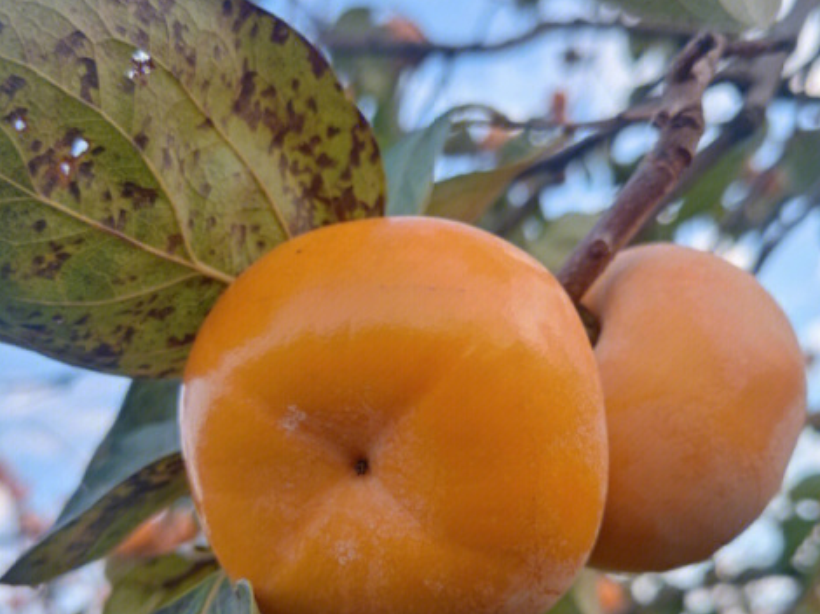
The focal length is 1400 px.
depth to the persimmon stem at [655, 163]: 27.0cm.
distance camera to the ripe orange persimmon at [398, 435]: 22.4cm.
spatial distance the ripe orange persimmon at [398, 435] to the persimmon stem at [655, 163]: 8.4cm.
